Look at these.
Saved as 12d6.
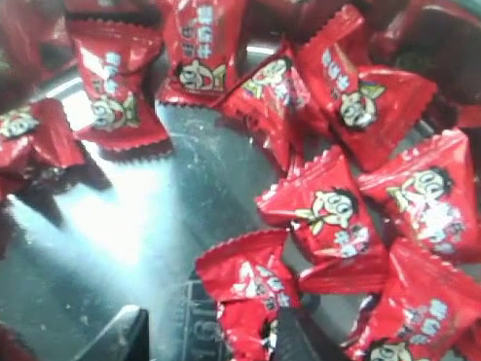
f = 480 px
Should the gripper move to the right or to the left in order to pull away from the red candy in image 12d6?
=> left
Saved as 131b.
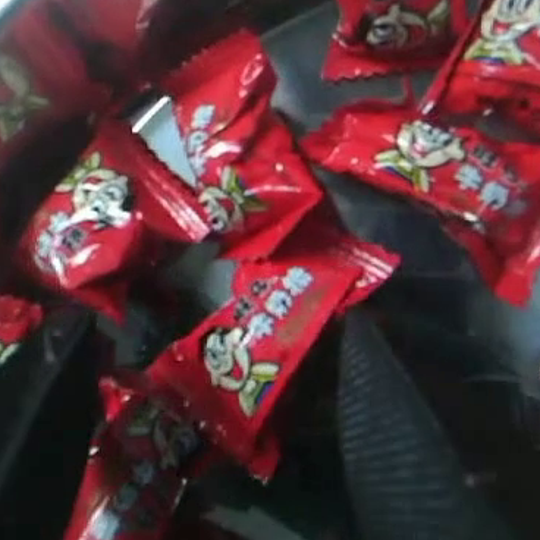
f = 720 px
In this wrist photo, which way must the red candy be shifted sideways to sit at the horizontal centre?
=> left
